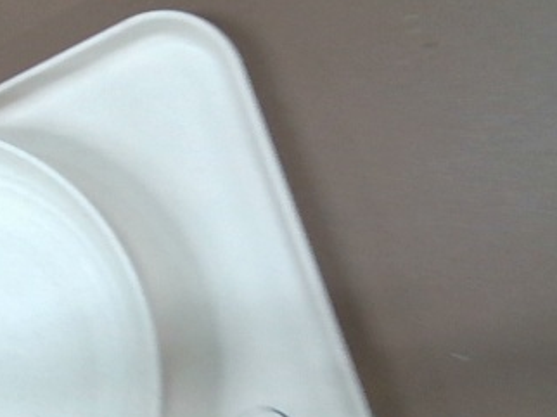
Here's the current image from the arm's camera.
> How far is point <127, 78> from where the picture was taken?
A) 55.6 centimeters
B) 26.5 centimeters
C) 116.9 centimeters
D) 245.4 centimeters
B) 26.5 centimeters
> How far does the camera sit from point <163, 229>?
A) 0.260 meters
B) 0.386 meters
A) 0.260 meters
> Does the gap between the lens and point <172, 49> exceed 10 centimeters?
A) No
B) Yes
B) Yes
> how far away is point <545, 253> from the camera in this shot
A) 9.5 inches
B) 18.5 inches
A) 9.5 inches
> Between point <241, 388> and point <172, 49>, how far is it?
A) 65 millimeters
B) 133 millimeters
B) 133 millimeters
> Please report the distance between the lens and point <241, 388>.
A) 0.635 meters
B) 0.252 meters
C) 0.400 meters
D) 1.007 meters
B) 0.252 meters
